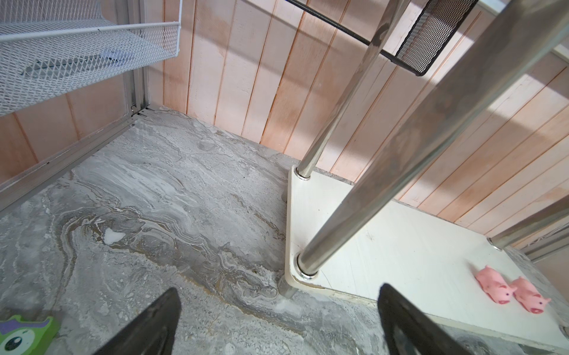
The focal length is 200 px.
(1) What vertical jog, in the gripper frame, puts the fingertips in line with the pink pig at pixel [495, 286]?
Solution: 6.9 in down.
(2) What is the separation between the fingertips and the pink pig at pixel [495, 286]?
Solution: ~15.4 in.
